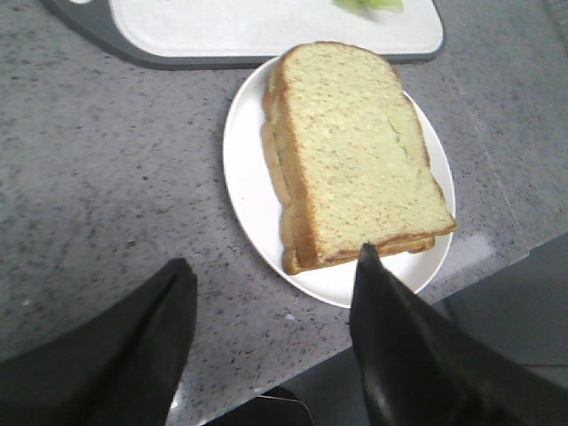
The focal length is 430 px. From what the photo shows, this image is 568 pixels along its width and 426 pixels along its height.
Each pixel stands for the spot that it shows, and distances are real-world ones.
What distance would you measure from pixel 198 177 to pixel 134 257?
0.196 feet

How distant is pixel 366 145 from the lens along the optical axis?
0.903ft

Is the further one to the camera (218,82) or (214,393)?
(218,82)

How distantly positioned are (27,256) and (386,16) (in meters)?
0.333

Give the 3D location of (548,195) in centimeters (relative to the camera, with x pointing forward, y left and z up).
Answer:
(42.2, -25.4, -0.2)

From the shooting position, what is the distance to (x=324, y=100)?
27.0 centimetres

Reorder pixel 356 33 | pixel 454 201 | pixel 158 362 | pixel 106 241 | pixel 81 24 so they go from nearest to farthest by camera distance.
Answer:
1. pixel 158 362
2. pixel 106 241
3. pixel 81 24
4. pixel 454 201
5. pixel 356 33

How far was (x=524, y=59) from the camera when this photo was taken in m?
0.485

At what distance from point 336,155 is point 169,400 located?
0.184 metres

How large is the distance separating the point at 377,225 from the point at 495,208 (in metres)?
0.175

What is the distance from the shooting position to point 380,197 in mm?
268

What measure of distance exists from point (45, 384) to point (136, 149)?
0.202m

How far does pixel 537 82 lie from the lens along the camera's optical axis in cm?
48.1

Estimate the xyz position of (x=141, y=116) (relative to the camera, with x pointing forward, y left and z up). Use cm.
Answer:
(25.8, 8.5, 4.5)

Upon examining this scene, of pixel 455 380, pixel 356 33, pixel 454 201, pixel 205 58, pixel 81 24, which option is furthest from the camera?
pixel 356 33

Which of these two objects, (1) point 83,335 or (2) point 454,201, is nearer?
(1) point 83,335

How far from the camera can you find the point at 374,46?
14.37 inches

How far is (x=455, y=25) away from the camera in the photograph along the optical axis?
444 mm

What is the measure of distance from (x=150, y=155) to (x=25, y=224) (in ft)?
0.238

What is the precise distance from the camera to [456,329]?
84 millimetres

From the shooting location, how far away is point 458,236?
0.349m

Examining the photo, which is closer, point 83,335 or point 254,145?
point 83,335

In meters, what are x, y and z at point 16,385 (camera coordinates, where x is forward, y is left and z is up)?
(0.061, 0.038, -0.027)
